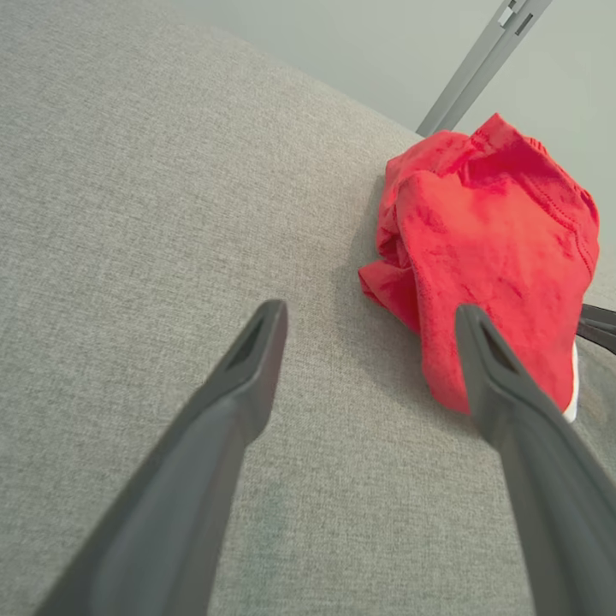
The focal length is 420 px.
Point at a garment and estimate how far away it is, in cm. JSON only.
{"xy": [490, 247], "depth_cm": 19.1}
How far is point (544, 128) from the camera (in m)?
0.75
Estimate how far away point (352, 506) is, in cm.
16.7
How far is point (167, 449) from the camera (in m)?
0.06
